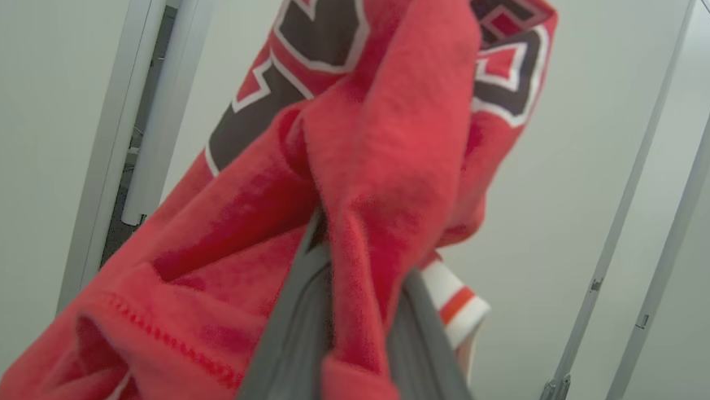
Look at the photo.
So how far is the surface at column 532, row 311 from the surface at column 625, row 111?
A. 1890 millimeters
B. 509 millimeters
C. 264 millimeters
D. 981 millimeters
B.
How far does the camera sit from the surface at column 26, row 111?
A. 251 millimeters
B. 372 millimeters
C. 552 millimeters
B.
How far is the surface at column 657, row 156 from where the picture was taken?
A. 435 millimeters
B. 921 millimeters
B.
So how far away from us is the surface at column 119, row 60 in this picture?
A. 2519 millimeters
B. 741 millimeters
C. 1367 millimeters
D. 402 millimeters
D.
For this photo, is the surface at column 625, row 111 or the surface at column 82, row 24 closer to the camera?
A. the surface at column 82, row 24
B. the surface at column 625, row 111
A.
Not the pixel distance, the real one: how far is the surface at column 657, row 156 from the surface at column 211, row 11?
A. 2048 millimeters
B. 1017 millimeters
B.
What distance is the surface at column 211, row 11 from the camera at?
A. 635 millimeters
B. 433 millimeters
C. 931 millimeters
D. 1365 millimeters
B.
